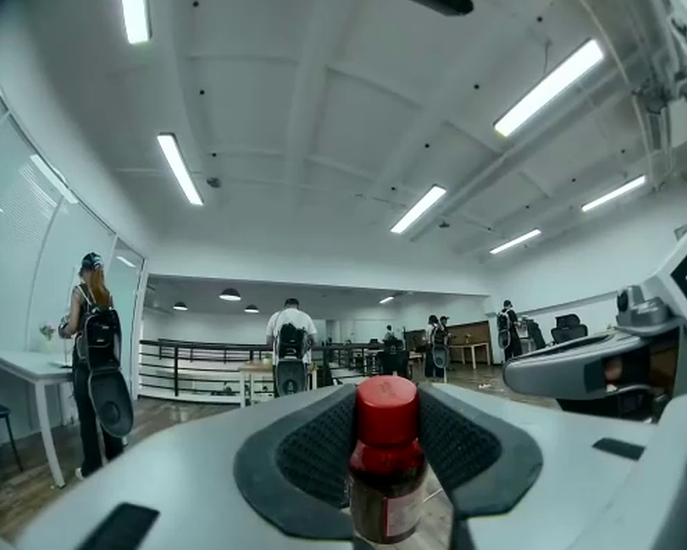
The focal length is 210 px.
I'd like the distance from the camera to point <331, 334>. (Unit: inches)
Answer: I'd say 232.7 in.
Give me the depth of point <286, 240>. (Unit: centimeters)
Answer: Estimated at 405.4 cm.
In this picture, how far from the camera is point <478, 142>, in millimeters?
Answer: About 2346 mm from the camera.
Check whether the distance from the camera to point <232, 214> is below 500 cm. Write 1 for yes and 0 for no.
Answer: 1
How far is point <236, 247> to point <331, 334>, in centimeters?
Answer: It's about 345.1 cm.
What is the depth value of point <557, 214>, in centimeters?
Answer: Looks like 305.6 cm.
